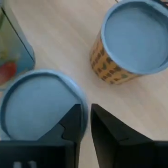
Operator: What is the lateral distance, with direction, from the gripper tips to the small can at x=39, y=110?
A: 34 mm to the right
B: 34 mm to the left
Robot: B
